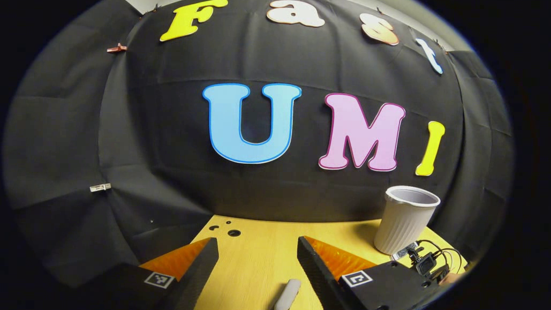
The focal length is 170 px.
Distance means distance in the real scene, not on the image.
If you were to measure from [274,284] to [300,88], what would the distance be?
0.700m

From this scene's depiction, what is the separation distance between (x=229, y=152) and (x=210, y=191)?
0.217 meters

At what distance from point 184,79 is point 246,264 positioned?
2.434 feet

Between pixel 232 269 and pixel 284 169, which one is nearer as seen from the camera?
pixel 232 269

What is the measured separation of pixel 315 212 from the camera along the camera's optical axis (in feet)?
2.238

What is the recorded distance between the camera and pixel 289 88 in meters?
0.523

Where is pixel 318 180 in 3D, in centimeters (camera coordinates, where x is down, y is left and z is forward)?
(10.9, -16.7, 63.2)

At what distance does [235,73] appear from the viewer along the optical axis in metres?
0.496

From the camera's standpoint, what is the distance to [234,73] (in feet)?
1.627

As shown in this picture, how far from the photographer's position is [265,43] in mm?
470

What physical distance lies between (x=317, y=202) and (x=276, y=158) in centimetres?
27.5

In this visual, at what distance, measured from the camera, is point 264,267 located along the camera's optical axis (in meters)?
0.431

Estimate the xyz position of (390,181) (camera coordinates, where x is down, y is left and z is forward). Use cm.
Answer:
(12.6, -52.3, 64.3)

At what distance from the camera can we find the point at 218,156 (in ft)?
1.913

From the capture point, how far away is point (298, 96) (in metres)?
0.533

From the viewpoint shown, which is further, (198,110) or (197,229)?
(197,229)
